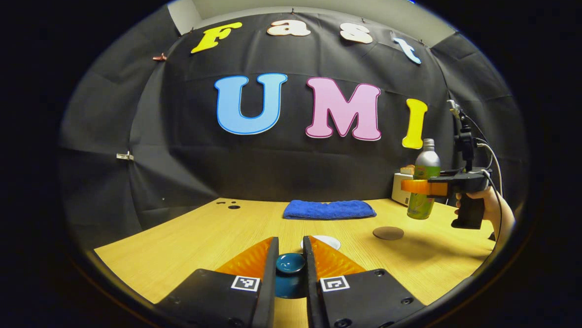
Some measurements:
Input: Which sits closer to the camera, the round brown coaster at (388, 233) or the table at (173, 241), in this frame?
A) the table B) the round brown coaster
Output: A
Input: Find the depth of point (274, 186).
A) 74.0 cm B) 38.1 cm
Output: A
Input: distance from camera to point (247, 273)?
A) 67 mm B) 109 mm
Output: A
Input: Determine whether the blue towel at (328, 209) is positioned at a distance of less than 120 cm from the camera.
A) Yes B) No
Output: A
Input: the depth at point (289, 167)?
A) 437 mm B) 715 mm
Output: B
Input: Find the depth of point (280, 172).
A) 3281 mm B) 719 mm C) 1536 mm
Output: B
